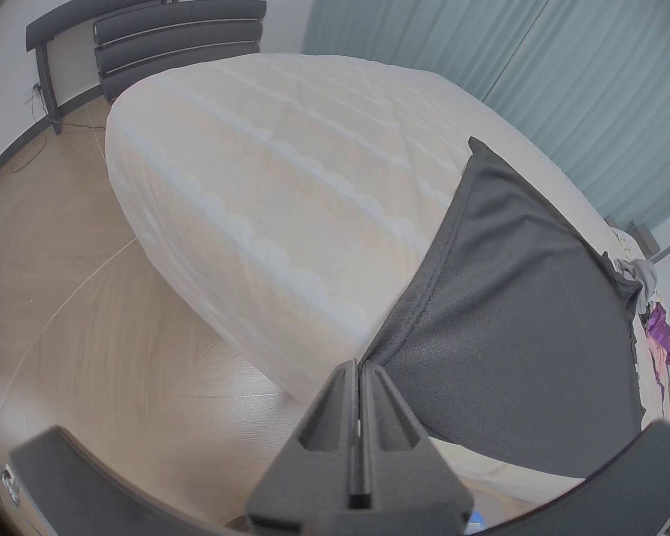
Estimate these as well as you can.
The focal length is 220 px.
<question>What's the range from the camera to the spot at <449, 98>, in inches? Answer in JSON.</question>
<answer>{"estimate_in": 19.9}</answer>
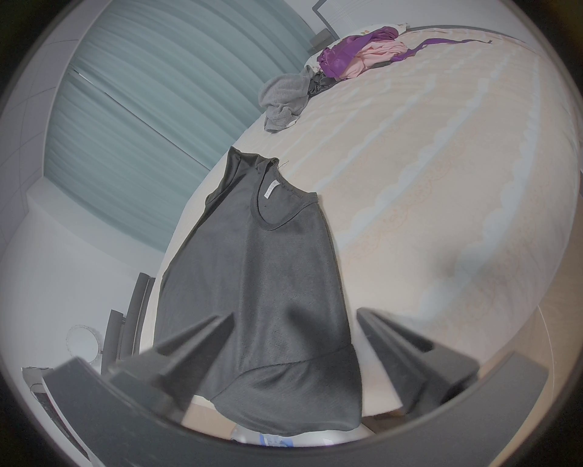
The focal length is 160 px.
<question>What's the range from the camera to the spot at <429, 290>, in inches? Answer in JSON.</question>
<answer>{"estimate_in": 2.7}</answer>
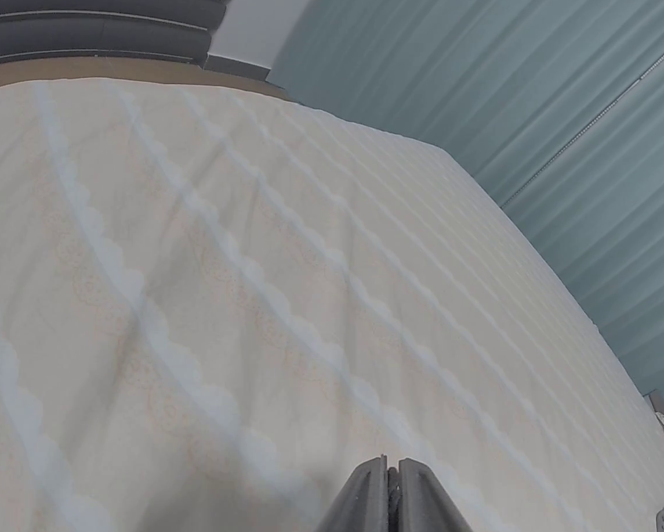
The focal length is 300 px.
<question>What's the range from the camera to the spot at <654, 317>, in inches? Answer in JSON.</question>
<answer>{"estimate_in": 34.7}</answer>
